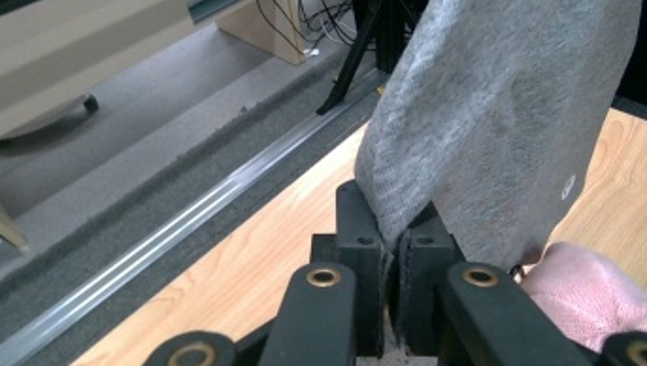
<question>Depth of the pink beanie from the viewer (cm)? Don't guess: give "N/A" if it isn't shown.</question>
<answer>16.5</answer>
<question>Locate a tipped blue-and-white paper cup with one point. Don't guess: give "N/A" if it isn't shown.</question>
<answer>N/A</answer>
